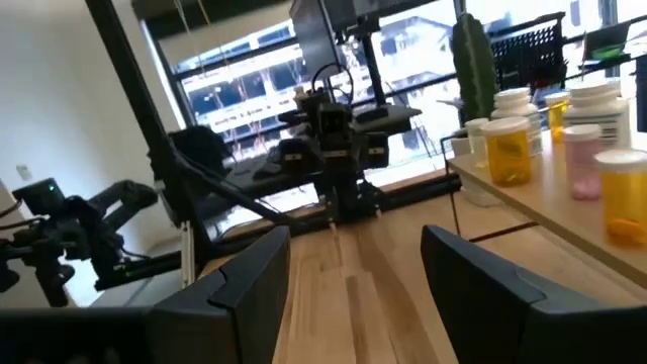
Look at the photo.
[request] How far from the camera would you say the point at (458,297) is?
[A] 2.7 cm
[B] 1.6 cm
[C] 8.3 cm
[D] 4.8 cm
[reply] [C]
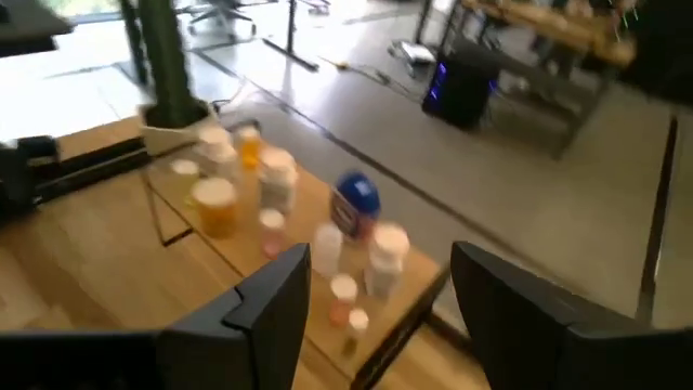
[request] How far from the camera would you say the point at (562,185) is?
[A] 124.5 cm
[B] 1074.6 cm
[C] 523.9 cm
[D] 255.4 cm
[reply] [D]
